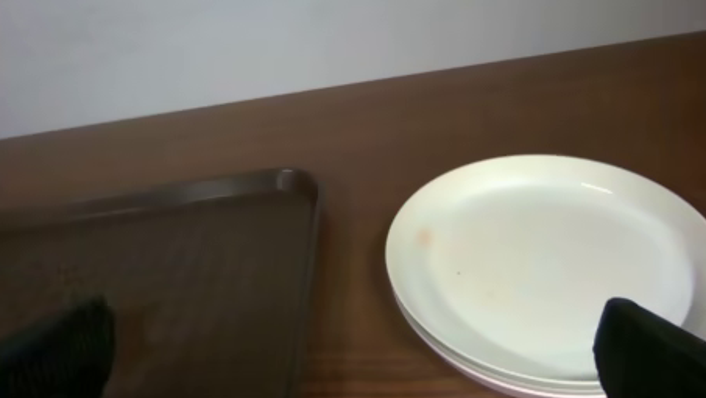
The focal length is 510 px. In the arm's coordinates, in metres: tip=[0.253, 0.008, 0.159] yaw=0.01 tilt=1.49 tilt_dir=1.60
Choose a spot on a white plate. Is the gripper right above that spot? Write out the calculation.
White plate: at (535, 236)
Going straight down, the gripper lands: below the image
Offset right in the image ≈ 0.089 m
Offset up in the image ≈ 0.191 m
Image right, in the arm's axes = (cos(yaw), sin(yaw)) = (cos(0.01), sin(0.01)) = (1.000, 0.010)
Image up, in the arm's axes = (-sin(yaw), cos(yaw)) = (-0.010, 1.000)
Move = offset right × image right + offset up × image up = 0.089 × (1.000, 0.010) + 0.191 × (-0.010, 1.000) = (0.087, 0.192) m
New position = tip + move = (0.253, 0.008) + (0.087, 0.192) = (0.340, 0.200) m
Length of the move = √(0.087² + 0.192²) = 0.211 m
Lined up (within 0.02 m)? 0.211 ≥ 0.02, so no
